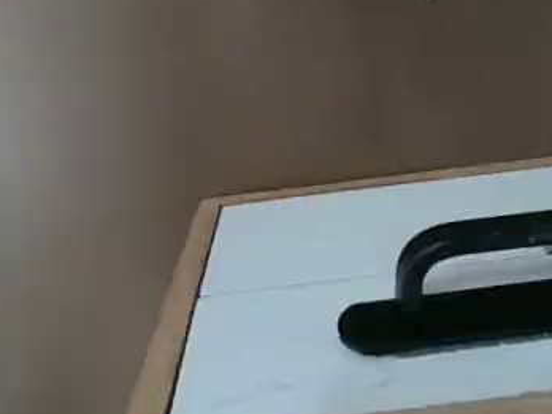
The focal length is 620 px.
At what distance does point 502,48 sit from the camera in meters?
0.319

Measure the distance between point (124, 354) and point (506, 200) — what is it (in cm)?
24.9

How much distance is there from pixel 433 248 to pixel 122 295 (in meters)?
0.236

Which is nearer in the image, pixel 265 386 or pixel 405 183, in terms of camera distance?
pixel 265 386

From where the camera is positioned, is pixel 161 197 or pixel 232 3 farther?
pixel 161 197

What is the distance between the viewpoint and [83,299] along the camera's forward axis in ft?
1.236

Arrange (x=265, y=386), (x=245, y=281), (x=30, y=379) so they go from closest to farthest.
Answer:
(x=265, y=386)
(x=245, y=281)
(x=30, y=379)

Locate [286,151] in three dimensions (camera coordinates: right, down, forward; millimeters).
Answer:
(6, -30, 341)

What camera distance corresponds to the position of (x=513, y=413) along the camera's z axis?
15.4cm

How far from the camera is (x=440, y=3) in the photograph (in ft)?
1.024

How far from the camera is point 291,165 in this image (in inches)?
13.53

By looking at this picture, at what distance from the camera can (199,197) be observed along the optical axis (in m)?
0.352

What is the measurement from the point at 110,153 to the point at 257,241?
0.109 meters

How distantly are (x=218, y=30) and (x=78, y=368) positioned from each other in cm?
22.7

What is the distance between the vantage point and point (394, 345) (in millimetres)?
188

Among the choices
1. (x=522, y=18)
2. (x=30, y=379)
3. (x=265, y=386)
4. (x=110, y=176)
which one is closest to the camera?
(x=265, y=386)

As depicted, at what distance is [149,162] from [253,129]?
5.9cm

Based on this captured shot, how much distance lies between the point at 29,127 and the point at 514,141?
0.261m

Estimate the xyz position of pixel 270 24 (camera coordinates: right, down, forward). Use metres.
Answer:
(-0.002, -0.090, 0.318)

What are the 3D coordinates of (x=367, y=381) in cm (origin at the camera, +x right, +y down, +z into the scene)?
(2.7, 5.2, 17.8)

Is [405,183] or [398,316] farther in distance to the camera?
[405,183]

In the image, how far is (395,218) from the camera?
0.288m

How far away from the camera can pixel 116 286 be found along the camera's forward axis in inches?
14.69
